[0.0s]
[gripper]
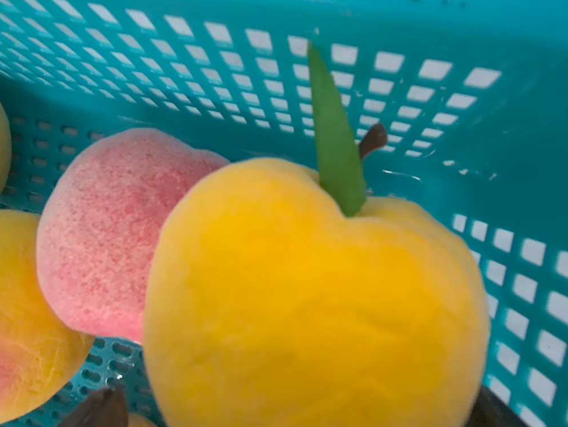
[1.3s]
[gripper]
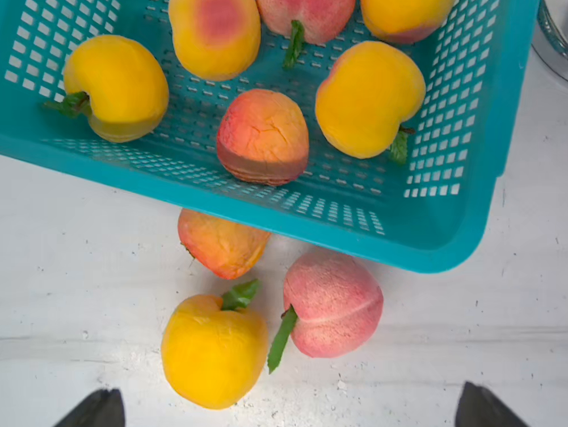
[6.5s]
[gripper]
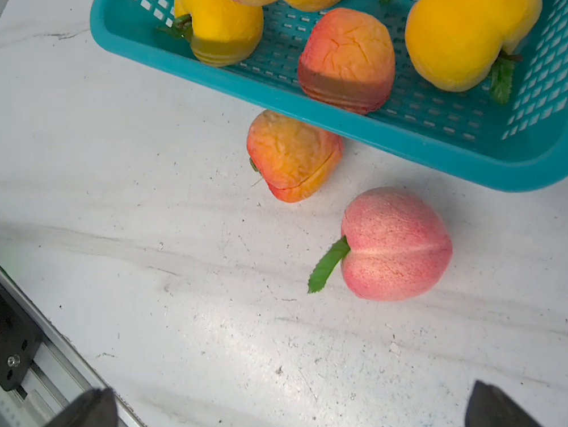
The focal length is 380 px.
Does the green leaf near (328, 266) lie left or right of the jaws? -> To line up with the green leaf near (328, 266), the gripper must shift right.
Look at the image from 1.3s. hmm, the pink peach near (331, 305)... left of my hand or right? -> The side of the gripper that the pink peach near (331, 305) is on is the right.
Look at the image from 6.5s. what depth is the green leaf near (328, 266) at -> Measured from the camera, the green leaf near (328, 266) is 25.0 centimetres away.
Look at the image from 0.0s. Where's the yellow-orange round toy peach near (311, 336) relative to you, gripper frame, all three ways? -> The end effector reaches the yellow-orange round toy peach near (311, 336) with its fingertips after moving 0.4 centimetres to the right, 3.5 centimetres up and 1.2 centimetres back.
